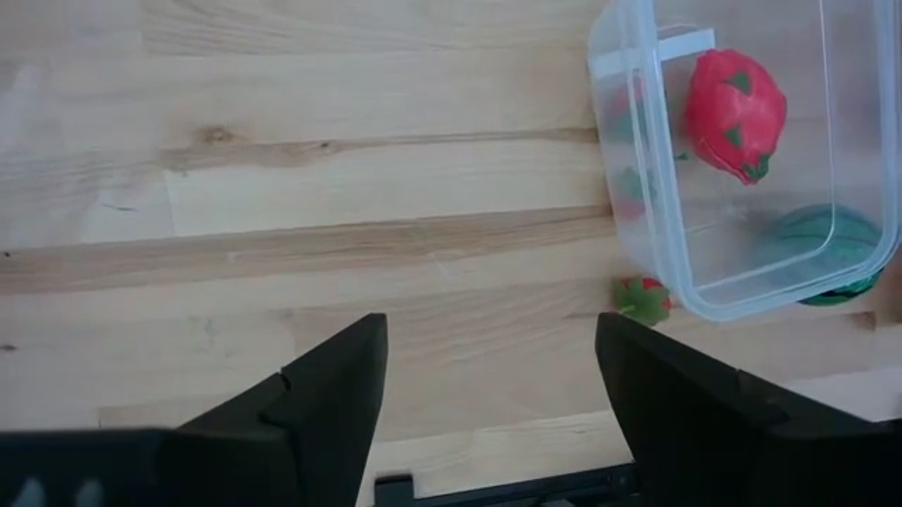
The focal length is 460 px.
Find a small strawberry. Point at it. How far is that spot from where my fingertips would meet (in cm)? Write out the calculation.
Where the fingertips would meet: pixel (497, 337), depth ≈ 11.0 cm
Small strawberry: pixel (643, 303), depth ≈ 27.2 cm
Forward = object depth - fingertip depth = 27.2 - 11.0 = 16.2 cm
Right of the fingertips ≈ 10.3 cm
Down from the fingertips ≈ 0.8 cm
Straight-line distance = √(forward² + right² + down²) = √(16.2² + 10.3² + 0.8²) = 19.2 cm
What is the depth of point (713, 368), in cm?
7.5
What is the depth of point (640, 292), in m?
0.28
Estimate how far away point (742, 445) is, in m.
0.06
